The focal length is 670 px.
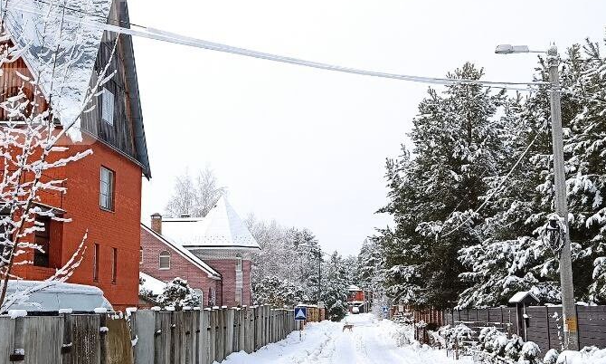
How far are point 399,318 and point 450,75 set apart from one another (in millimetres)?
28680

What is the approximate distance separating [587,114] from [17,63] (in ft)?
59.9

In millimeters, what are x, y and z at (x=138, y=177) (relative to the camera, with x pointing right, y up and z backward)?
(-6535, 157, -27213)

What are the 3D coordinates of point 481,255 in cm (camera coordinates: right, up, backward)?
(763, -315, -2819)

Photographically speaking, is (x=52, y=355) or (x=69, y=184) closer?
(x=52, y=355)

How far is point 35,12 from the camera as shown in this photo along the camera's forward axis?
8.33 meters

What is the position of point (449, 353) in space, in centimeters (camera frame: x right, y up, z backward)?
(559, -657, -2531)

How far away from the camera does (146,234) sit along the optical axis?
48.9 m

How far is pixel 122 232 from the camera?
996 inches

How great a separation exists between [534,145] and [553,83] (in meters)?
14.2

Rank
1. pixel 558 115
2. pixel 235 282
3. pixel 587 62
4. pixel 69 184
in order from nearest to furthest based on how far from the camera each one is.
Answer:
pixel 558 115, pixel 69 184, pixel 587 62, pixel 235 282

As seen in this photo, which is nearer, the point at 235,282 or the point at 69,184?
the point at 69,184

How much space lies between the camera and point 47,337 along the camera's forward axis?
7112 millimetres

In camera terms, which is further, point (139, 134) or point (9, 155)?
point (139, 134)

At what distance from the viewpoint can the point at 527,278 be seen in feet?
77.2

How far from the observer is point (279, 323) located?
37075mm

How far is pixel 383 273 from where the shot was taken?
36.7m

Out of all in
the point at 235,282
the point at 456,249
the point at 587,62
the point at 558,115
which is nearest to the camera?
the point at 558,115

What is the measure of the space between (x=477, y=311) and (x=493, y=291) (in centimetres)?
345

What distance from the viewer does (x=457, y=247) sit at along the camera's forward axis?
3156 cm

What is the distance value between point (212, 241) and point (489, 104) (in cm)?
2909

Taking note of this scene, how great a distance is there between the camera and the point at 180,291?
37544mm

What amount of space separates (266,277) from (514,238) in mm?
52154
